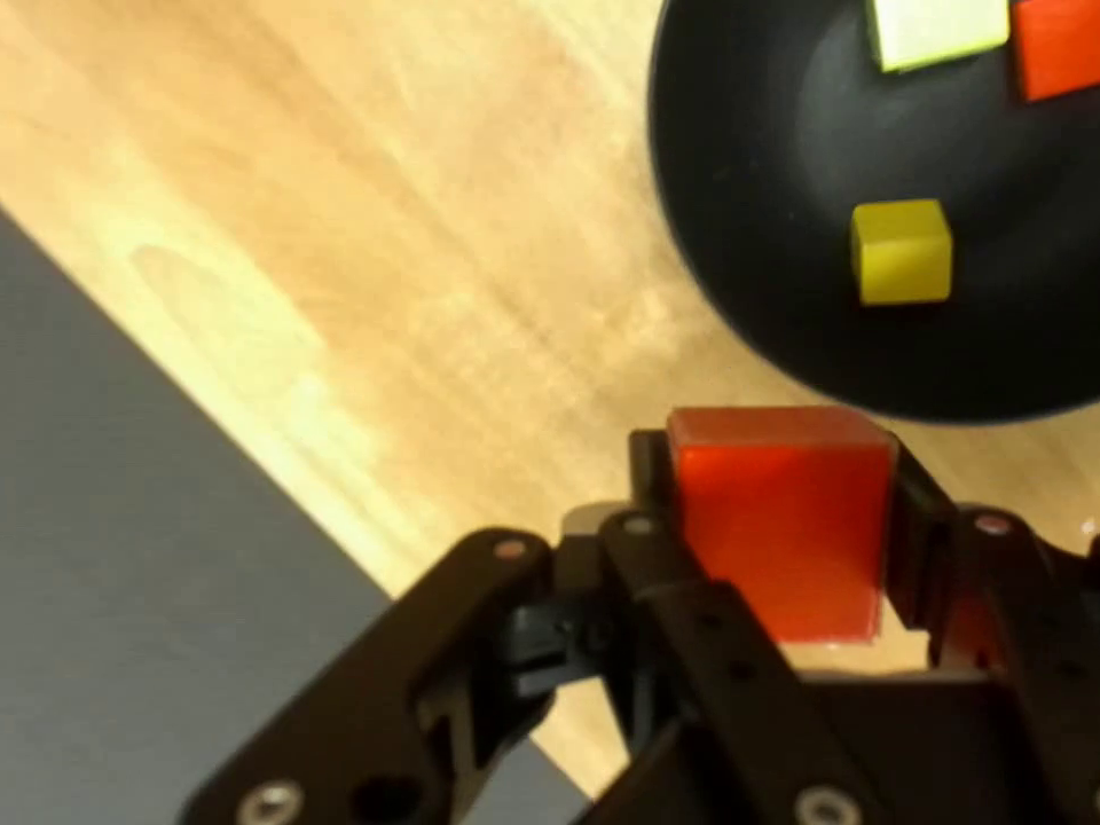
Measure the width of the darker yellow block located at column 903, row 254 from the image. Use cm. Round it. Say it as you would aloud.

Three centimetres

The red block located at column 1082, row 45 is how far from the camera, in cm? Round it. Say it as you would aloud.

Twenty-four centimetres

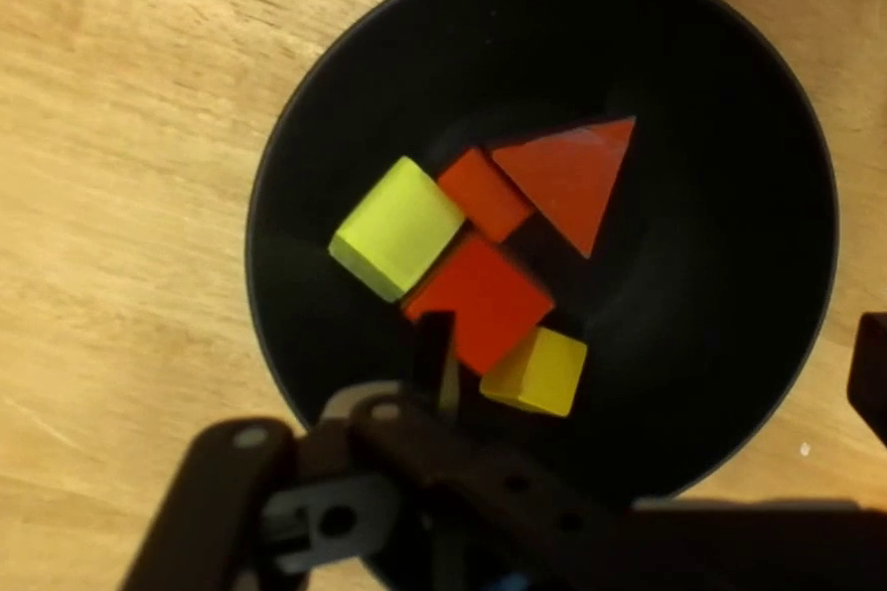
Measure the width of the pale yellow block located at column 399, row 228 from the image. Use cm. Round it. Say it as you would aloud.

Four centimetres

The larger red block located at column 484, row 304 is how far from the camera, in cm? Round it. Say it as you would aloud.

Twenty-four centimetres

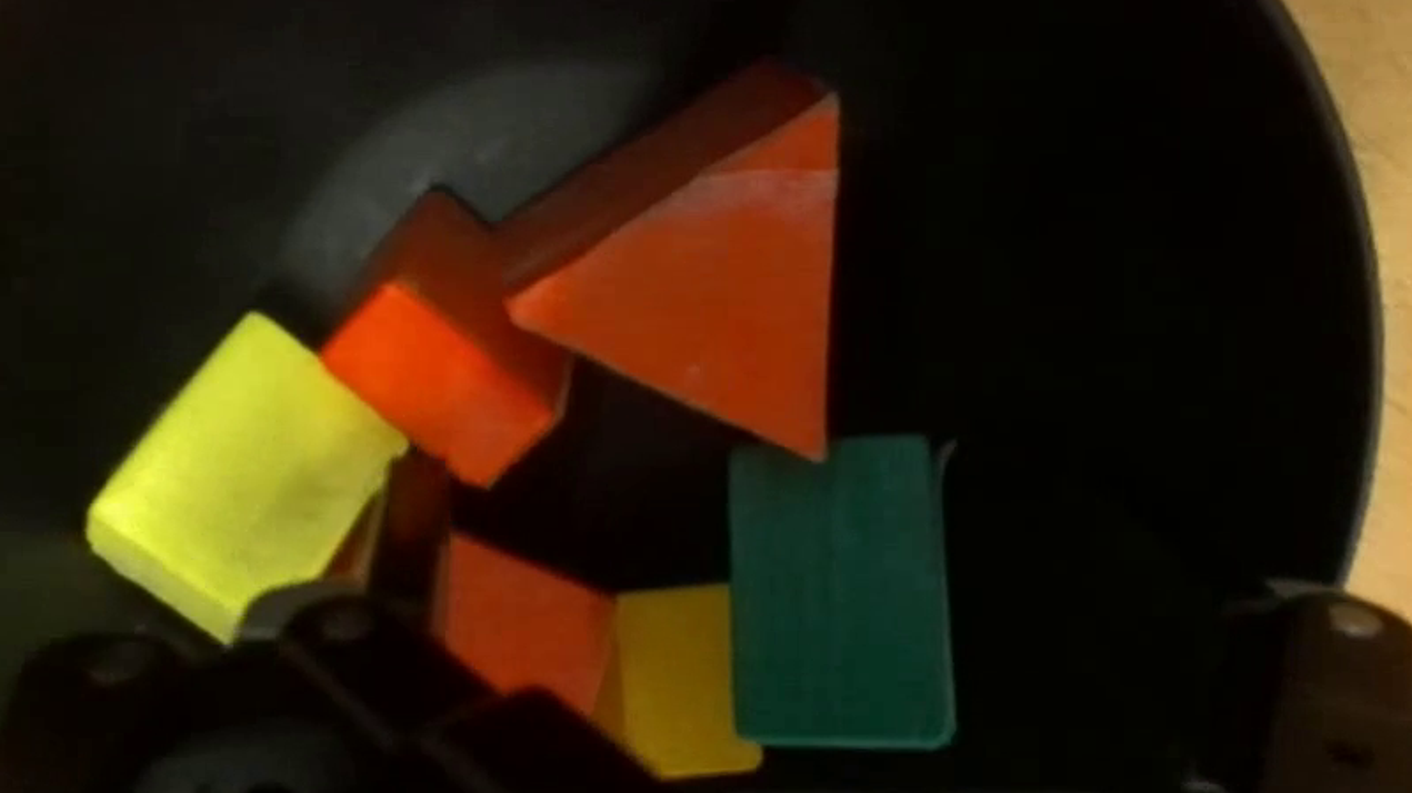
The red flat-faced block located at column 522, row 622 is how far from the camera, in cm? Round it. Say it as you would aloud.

Eighteen centimetres

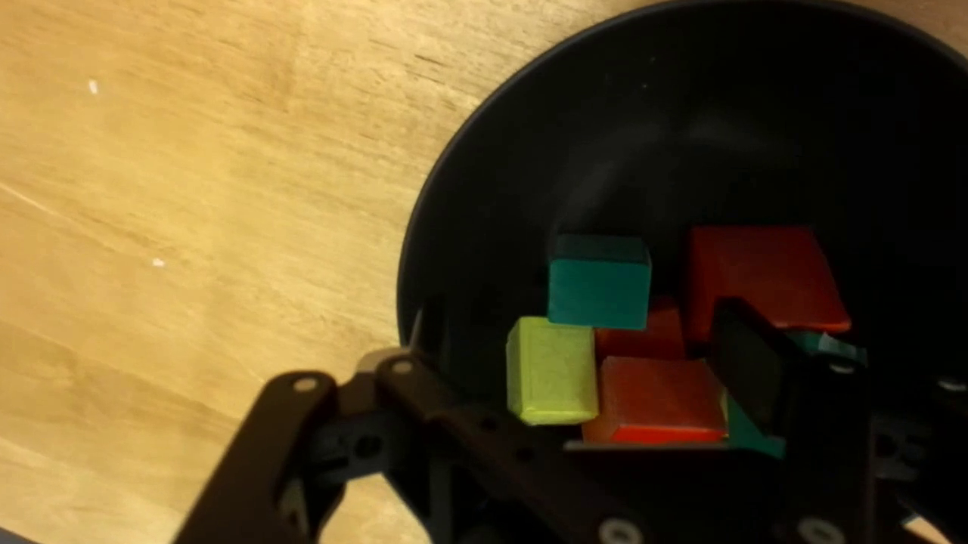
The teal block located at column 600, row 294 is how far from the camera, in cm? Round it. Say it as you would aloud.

Nineteen centimetres

